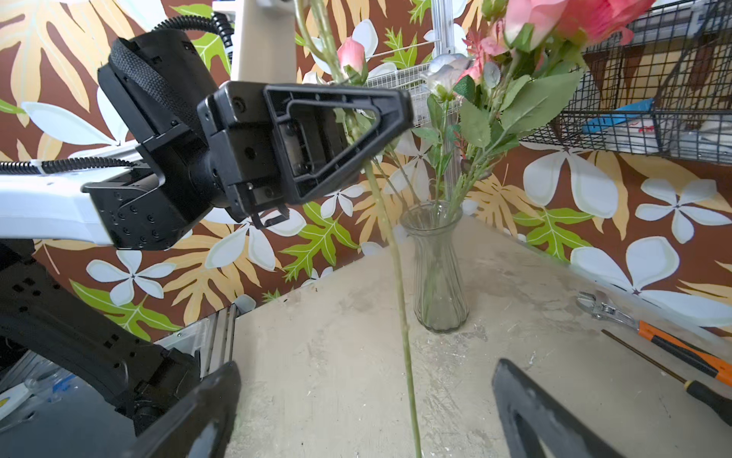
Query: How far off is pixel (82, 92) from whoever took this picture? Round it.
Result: The depth is 45 cm.
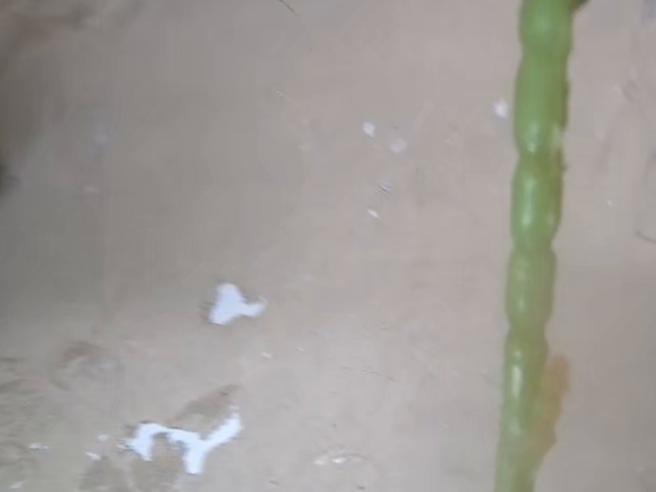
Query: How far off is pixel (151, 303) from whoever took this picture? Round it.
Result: The depth is 33 cm.
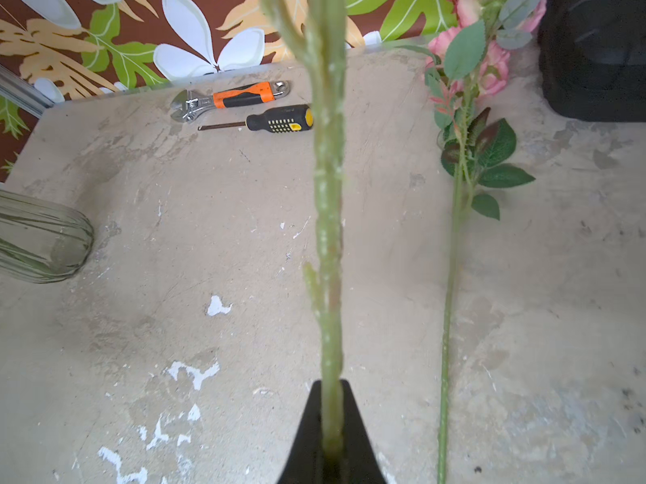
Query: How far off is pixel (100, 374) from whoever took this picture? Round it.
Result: The depth is 33 cm.
